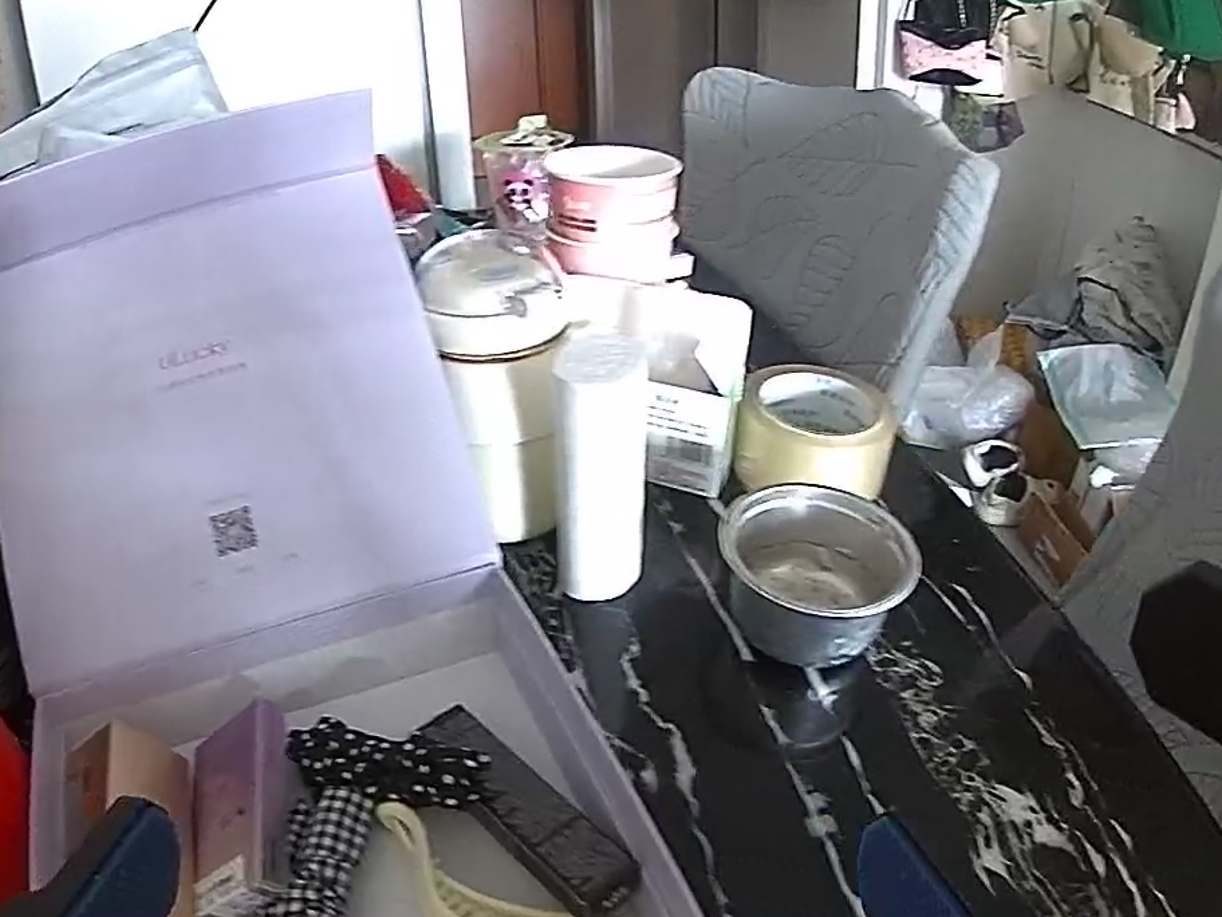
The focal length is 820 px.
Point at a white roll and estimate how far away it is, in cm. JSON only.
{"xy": [598, 369], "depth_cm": 35.7}
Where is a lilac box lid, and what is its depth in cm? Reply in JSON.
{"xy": [219, 410], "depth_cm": 35.4}
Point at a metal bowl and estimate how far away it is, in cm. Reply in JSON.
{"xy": [822, 562], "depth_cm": 41.9}
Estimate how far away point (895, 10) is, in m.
1.39
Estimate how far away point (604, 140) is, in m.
3.43
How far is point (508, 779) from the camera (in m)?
0.31
